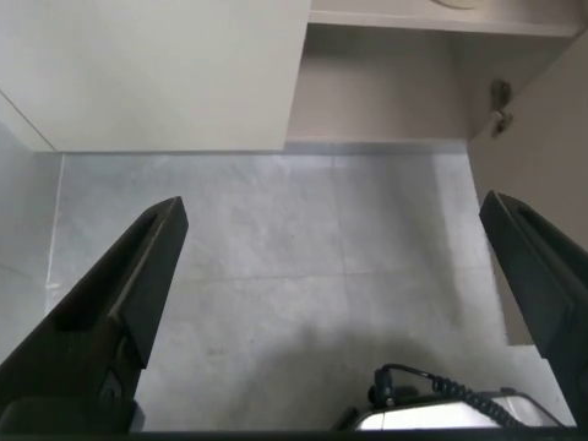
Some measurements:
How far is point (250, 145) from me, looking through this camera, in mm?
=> approx. 681 millimetres
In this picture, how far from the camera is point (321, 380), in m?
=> approx. 0.729 metres
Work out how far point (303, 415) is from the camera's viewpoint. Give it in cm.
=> approx. 70.8 centimetres
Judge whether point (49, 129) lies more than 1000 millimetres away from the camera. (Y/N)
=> N
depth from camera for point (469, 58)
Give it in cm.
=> approx. 81.7 centimetres
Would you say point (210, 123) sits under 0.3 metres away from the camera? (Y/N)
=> N
